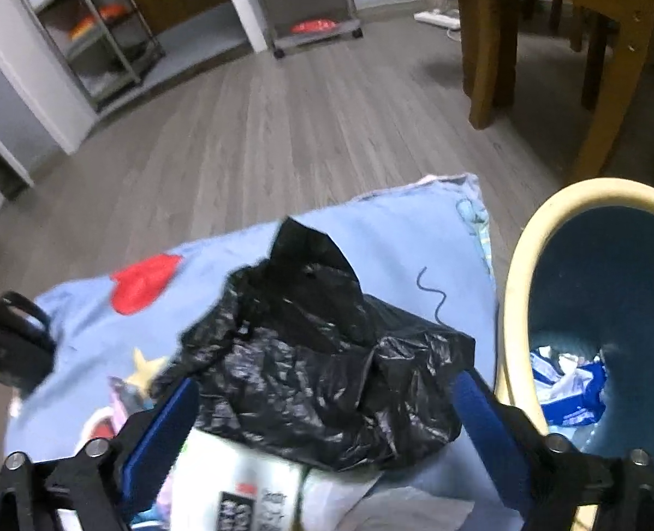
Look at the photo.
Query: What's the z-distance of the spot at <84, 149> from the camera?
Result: 129.4 centimeters
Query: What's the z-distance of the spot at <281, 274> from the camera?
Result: 14.7 centimeters
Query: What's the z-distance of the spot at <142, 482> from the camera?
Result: 6.2 centimeters
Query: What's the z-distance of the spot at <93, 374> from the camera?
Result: 24.7 centimeters
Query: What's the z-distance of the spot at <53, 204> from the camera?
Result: 107.6 centimeters
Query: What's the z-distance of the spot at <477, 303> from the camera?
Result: 19.6 centimeters
